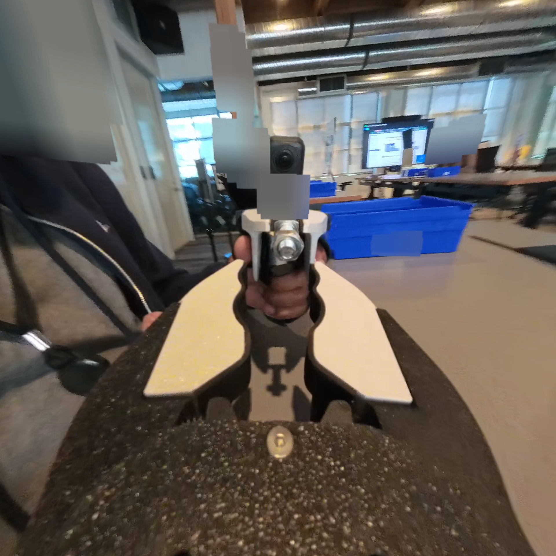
How much more distant than the spot at pixel (460, 247) is the spot at pixel (281, 1)?
(A) 5.1 m (B) 3.1 m
(B)
Along the viewing direction, how far away is the spot at pixel (162, 20)?
(A) 6.4 m (B) 13.1 m (C) 3.1 m
(C)
How far does the spot at pixel (78, 281) lie from the point of view of this shot? I need it in metres. A rough figure will do.
0.2 m.
What distance is the spot at pixel (327, 161) from the camera at?
(A) 2.2 m (B) 1.0 m (C) 1.5 m
(A)
How far away from the viewer does the spot at pixel (176, 123) sit?
(A) 6.3 m (B) 2.9 m (C) 4.3 m
(C)
Is the spot at pixel (555, 70) nearer than 9 m to the camera or not?
(A) No (B) Yes
(B)
Between the spot at pixel (78, 281) and the spot at pixel (460, 247), how far is it?
(A) 1.5 m (B) 0.7 m
(B)
